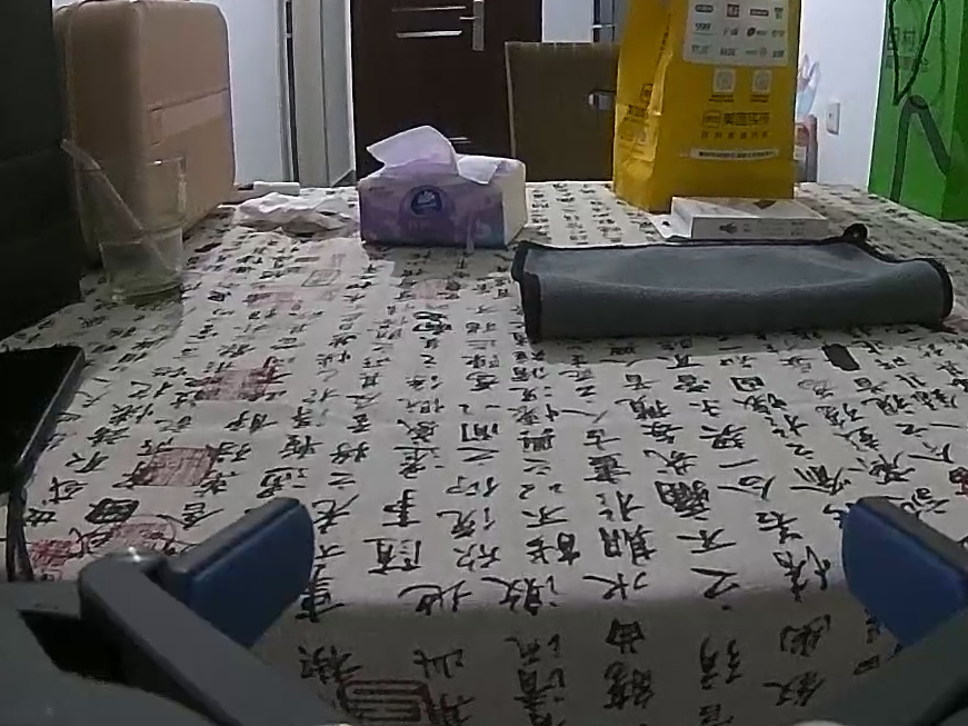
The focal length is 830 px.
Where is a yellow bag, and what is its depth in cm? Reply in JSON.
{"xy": [710, 39], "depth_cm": 78.3}
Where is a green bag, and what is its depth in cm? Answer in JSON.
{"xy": [946, 113], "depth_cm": 82.8}
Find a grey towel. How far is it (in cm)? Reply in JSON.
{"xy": [674, 289], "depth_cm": 51.3}
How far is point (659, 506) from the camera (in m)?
0.33
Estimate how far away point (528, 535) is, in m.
0.31
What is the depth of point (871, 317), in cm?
52.3
